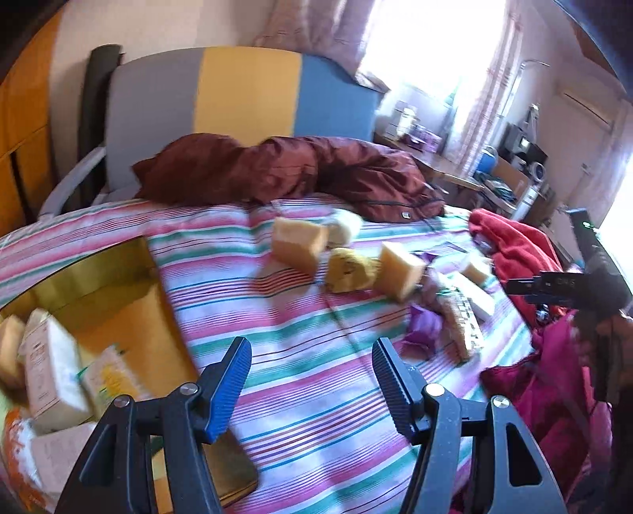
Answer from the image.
What is the depth value of the spot at x=287, y=484?
14.4 cm

60 cm: is the spot at x=236, y=181 farther than that from the camera? Yes or no?
no

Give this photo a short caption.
Robot grippers over a cluttered bed

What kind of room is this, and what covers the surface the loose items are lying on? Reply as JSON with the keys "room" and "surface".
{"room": "bedroom", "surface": "striped bedsheet"}

What is the distance between the camera and the spot at x=199, y=207?
36.0 cm

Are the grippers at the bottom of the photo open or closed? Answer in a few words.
Both are open

Distance from camera: which is greater, the spot at x=415, y=296 or the gold tray seen at x=130, y=273?
the spot at x=415, y=296

